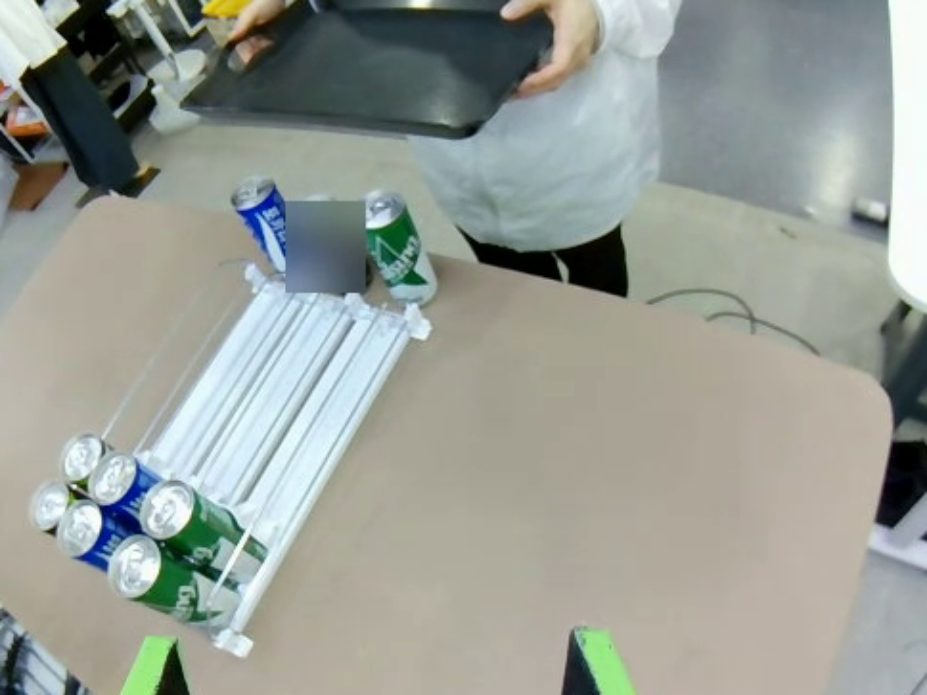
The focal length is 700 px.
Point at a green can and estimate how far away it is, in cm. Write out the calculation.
Pixel: (397, 249)
Edges: (372, 259), (419, 239)
Size in the image = sqrt((419 - 372)**2 + (259 - 239)**2) = 51 px
Real size ~ 5.2 cm
Distance = focal length * real size / size in the image = 700 * 5.2 / 51 = 71.4 cm
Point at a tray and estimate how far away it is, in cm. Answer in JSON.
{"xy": [422, 62], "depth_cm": 61.2}
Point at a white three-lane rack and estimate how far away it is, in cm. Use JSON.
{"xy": [257, 429], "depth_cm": 71.6}
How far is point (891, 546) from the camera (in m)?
1.198
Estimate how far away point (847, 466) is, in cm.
51.6
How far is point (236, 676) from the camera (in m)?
0.605
